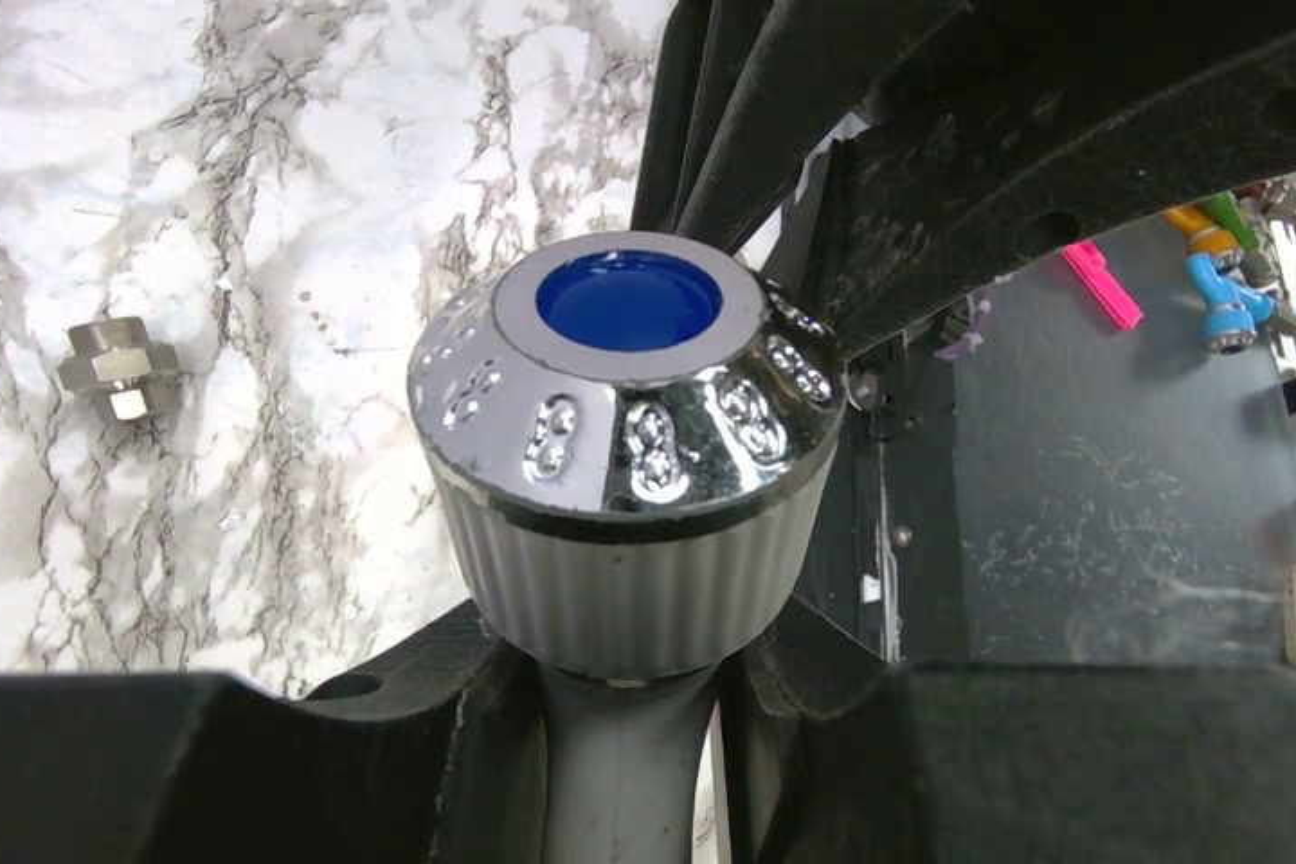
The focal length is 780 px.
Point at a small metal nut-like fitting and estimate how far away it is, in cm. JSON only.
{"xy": [119, 369], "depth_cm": 32.4}
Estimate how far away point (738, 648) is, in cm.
8.7
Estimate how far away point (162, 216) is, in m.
0.388
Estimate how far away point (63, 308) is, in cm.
35.8
